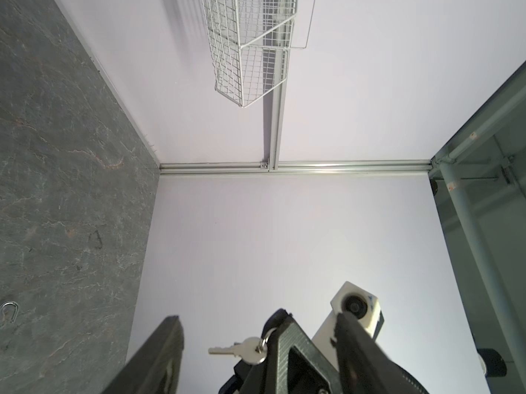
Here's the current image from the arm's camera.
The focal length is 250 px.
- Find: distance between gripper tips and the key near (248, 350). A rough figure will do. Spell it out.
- Five centimetres.
